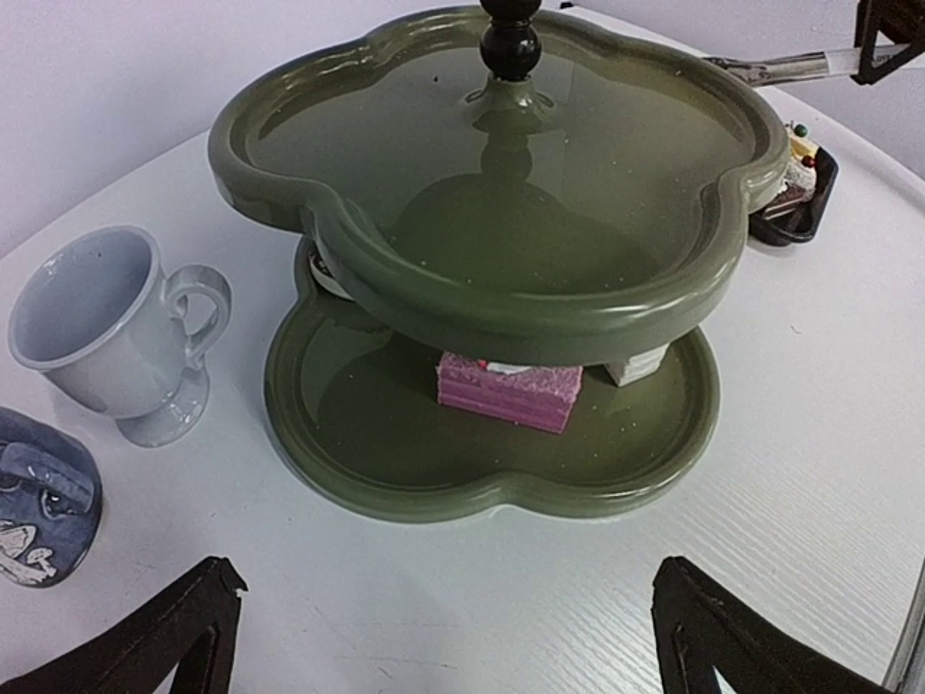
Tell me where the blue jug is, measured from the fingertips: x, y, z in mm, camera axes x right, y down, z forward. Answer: (-194, 23, 74)
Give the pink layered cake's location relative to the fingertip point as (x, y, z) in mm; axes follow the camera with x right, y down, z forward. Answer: (29, -31, 131)
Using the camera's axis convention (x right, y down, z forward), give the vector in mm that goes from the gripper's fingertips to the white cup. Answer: (-136, -55, 72)
